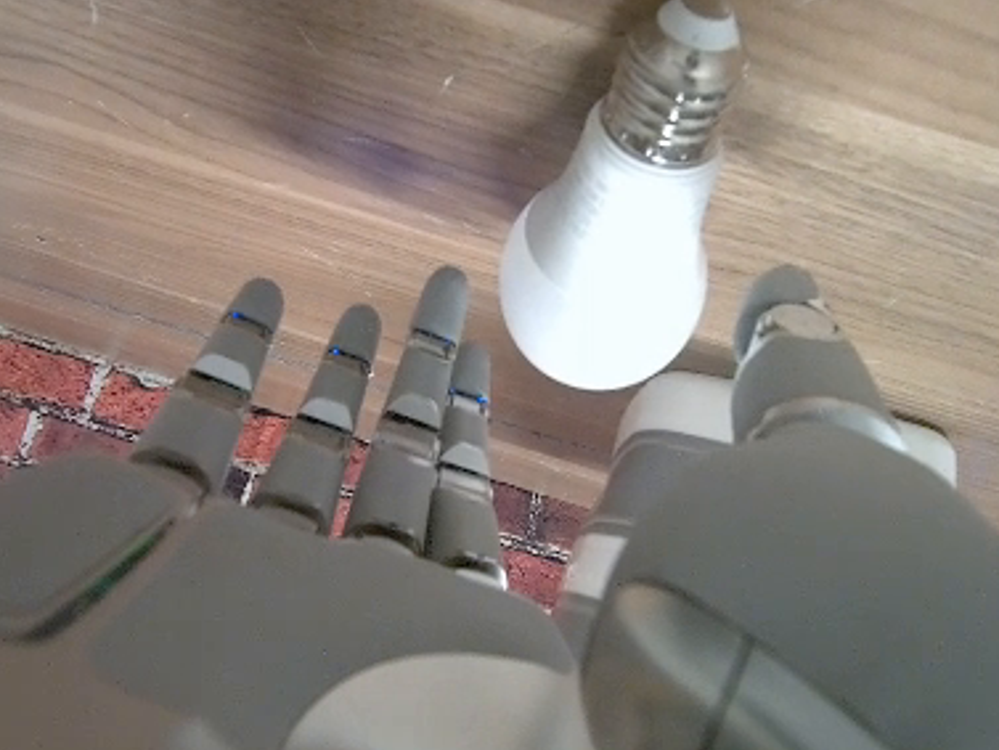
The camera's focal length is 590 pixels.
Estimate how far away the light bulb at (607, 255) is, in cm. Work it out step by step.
True size ≈ 8.4 cm
Endpoints: (587, 387), (642, 31)
Size in pixels = sqrt((642 - 587)^2 + (387 - 31)^2) = 360 px
Distance from the camera = focal length * true size / size in pixels = 590 * 8.4 / 360 = 13.8 cm
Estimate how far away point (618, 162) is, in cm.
13.0
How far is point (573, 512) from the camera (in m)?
0.741
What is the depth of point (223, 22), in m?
0.169
